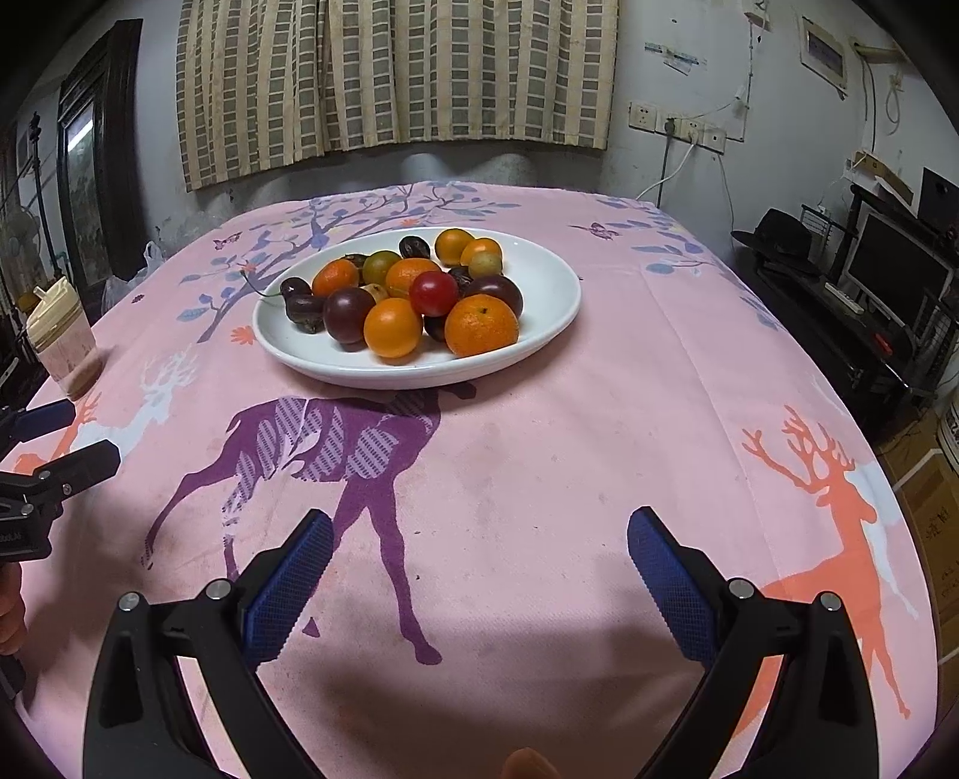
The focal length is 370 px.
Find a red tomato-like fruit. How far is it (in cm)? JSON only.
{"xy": [434, 293], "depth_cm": 20.9}
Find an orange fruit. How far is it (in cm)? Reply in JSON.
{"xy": [480, 323], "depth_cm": 20.3}
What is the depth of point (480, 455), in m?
0.187
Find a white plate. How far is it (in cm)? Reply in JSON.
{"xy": [547, 282], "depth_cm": 29.6}
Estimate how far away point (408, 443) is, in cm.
19.0
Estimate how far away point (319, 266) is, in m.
0.316
